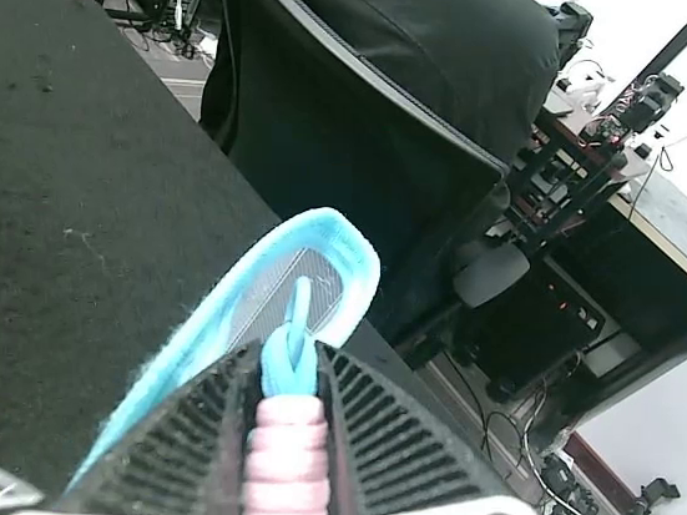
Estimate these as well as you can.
* **depth reading for the dark chair at pixel column 344, row 102:** 619 mm
* **pixel column 604, row 393 depth value:** 1718 mm
* **Euclidean distance pixel column 474, row 417 to the dark chair at pixel column 344, row 102:** 1219 mm
* **pixel column 161, row 343 / pixel column 494, row 372 distance:** 1515 mm
* **depth at pixel column 611, row 318:** 1681 mm
* **shallower of pixel column 161, row 343 and pixel column 322, row 372:** pixel column 322, row 372
